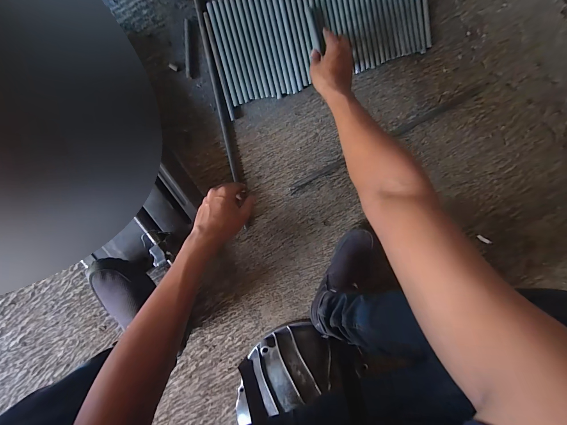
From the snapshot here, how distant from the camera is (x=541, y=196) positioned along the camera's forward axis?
0.680 meters

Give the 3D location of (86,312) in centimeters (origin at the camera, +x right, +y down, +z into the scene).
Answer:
(-46.3, 23.6, 59.9)

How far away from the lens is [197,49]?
539mm

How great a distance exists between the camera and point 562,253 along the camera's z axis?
0.687 metres

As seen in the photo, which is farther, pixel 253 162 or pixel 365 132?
pixel 253 162

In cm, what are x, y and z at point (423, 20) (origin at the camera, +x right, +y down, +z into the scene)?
(30.0, -41.3, 56.5)

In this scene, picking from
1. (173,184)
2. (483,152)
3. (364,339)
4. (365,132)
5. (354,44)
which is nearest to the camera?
(365,132)

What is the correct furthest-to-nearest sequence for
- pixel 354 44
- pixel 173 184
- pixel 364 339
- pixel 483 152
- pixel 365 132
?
pixel 483 152 > pixel 354 44 > pixel 173 184 > pixel 364 339 > pixel 365 132

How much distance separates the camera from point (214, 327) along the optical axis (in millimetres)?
634

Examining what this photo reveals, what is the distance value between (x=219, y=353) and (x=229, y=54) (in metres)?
0.695

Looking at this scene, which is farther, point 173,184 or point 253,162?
point 253,162

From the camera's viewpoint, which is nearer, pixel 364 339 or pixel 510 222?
pixel 364 339

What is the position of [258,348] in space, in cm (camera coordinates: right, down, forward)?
(-6.4, 33.8, 63.7)

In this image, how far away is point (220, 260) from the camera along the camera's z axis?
2.008 ft

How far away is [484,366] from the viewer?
7.15 inches

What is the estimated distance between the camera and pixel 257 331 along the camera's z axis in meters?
0.648

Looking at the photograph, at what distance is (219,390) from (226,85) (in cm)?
73.6

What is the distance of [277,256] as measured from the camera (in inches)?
24.66

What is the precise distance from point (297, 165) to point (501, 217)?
0.542 meters

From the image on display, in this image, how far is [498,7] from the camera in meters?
0.594

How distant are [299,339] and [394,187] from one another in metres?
0.451

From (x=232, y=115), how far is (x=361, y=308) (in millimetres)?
468

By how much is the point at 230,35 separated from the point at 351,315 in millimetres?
607
